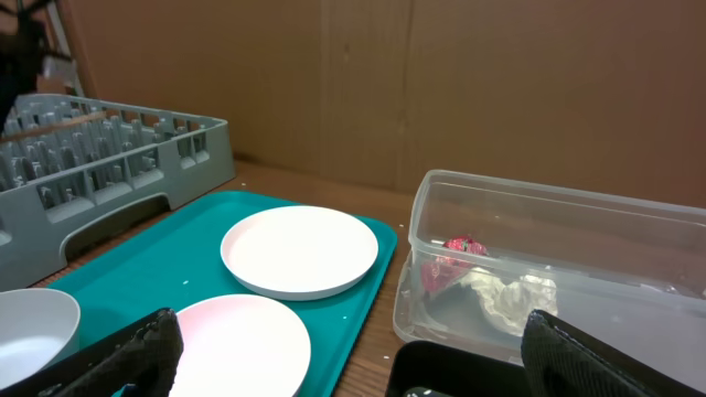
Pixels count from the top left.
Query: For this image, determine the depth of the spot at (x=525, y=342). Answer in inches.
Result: 3.7 in.
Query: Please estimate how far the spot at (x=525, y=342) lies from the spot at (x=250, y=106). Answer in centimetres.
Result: 67.4 cm.
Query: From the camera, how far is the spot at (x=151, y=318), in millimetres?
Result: 85 mm.
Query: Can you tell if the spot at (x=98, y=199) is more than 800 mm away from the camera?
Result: No.
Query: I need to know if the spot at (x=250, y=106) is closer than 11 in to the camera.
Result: No.
